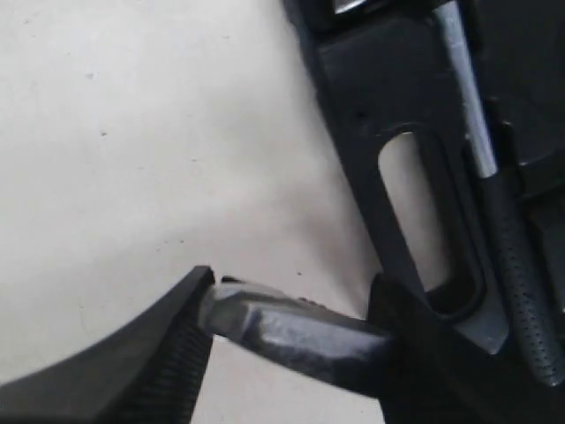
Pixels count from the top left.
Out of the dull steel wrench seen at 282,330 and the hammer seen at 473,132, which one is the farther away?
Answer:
The hammer.
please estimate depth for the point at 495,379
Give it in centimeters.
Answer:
~7 centimeters.
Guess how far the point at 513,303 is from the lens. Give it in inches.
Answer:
~9 inches.
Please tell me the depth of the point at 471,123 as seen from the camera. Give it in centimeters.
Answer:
~19 centimeters.
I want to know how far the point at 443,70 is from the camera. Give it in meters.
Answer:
~0.18 meters.
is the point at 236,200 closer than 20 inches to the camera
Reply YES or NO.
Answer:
YES.
